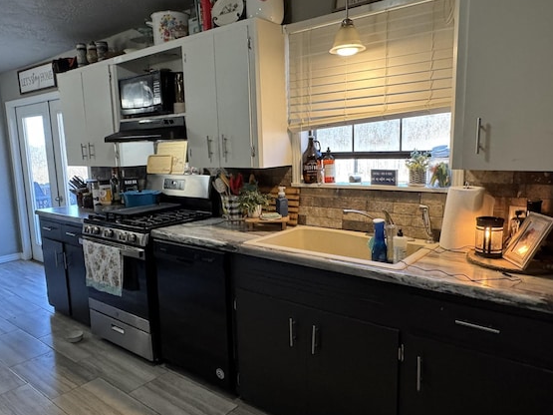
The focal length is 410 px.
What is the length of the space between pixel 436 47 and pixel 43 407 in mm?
2861

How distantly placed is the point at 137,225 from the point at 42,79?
2953mm

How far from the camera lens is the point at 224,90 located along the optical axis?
2502mm

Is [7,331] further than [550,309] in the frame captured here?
Yes

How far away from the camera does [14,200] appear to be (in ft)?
17.6

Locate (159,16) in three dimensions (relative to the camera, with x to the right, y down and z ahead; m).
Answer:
(-0.79, -1.29, 2.80)

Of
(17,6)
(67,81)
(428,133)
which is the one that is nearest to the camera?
(428,133)

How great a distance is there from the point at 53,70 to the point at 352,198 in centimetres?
346

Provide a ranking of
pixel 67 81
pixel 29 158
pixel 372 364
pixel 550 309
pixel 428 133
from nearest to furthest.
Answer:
1. pixel 550 309
2. pixel 372 364
3. pixel 428 133
4. pixel 67 81
5. pixel 29 158

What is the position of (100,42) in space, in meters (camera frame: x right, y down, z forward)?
(-1.49, -1.39, 3.46)

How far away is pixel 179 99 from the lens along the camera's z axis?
9.61 feet

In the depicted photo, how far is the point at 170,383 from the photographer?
2.51 metres

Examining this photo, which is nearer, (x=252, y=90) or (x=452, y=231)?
(x=452, y=231)

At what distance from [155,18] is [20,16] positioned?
3.58 ft

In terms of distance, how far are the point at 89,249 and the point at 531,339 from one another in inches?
104

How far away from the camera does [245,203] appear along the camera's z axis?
8.33 feet

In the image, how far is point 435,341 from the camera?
157 centimetres

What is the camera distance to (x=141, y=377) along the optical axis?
258cm

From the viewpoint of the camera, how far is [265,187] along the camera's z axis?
2.82 m

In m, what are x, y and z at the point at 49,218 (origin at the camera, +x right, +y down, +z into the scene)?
(-1.90, 0.10, 3.39)

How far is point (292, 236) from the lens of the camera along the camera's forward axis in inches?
97.7

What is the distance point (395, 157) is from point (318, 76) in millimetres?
651

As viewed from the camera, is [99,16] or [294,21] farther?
[99,16]
